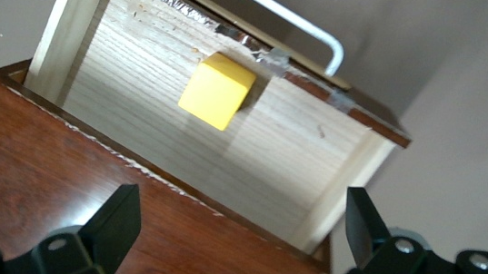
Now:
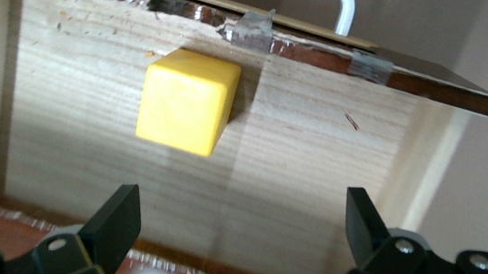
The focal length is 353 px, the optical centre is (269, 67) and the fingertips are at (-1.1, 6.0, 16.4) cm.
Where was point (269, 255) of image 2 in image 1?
[240, 210]
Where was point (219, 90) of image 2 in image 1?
[242, 90]
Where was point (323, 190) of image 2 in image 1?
[289, 174]
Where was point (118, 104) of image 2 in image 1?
[161, 79]
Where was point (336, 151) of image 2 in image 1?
[305, 149]
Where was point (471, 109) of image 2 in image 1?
[394, 141]
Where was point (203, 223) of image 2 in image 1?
[197, 177]
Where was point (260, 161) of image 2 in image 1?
[251, 143]
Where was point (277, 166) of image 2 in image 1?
[262, 149]
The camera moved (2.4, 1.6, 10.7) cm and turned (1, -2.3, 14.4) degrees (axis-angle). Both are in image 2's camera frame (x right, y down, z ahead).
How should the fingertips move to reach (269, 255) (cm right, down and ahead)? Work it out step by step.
Same point in image 1: (240, 210)
Lens distortion: small
Corrected for the turn = (240, 210) rotated by (-1, 2.3, -14.4) degrees = (291, 218)
Parallax in y = 218 − 255 = -37 px
Pixels from centre = 218 − 67 = 151 px
Depth = (focal length × move down − pixels from centre × move ahead) ÷ parallax = (353 × 1.6 − 151 × 10.7) ÷ (-37) = (564.8 − 1615.7) ÷ (-37) = -1050.9 ÷ (-37) = 28.4 cm
Right of the camera ≈ 0.0 cm
Down from the camera ≈ 15.3 cm
Offset = (right, down, depth) − fingertips = (0.0, 15.3, 28.4) − (-1.1, 6.0, 16.4) = (1.1, 9.3, 12.0) cm
Is that point where the fingertips would close? no
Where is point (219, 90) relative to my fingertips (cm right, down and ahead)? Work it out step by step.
Same point in image 1: (242, 90)
Lens distortion: small
Corrected for the turn = (242, 90) rotated by (-1, 2.3, -14.4) degrees = (263, 100)
Parallax in x = 263 − 219 = 44 px
Pixels from centre = 263 − 269 = -6 px
Depth = (focal length × move right − pixels from centre × move ahead) ÷ parallax = (353 × 2.4 − (-6) × 10.7) ÷ 44 = (847.2 − (-64.2)) ÷ 44 = 911.4 ÷ 44 = 20.7 cm
Right of the camera = (x − centre x) × depth ÷ focal length = (219 − 269) × 20.7 ÷ 353 = -2.9 cm
Down from the camera = (y − centre y) × depth ÷ focal length = (90 − 67) × 20.7 ÷ 353 = 1.3 cm
Offset = (right, down, depth) − fingertips = (-2.9, 1.3, 20.7) − (-1.1, 6.0, 16.4) = (-1.8, -4.7, 4.3) cm
Is that point where the fingertips would close? no
